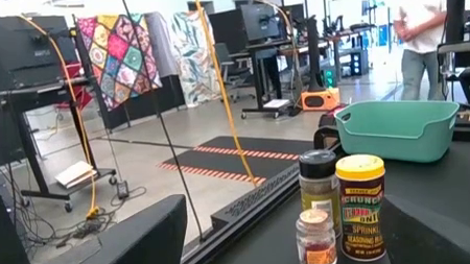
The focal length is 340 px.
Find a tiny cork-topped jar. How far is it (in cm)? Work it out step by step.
Position in the image: (314, 240)
Endpoints: (297, 242), (335, 238)
Span in the image = √((335 - 297)² + (242 - 238)²) = 38 px
Actual span ≈ 4.1 cm
Distance = focal length × actual span / span in the image = 340 × 4.1 / 38 = 36.7 cm
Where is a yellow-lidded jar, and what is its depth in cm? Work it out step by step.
Position in the image: (360, 207)
Endpoints: (360, 154), (360, 261)
Span in the image = 261 - 154 = 107 px
Actual span ≈ 11.7 cm
Distance = focal length × actual span / span in the image = 340 × 11.7 / 107 = 37.2 cm
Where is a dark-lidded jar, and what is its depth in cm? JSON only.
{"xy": [319, 191], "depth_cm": 39.4}
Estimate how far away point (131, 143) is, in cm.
442.3
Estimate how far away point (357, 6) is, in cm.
482.8
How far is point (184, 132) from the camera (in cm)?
454.5
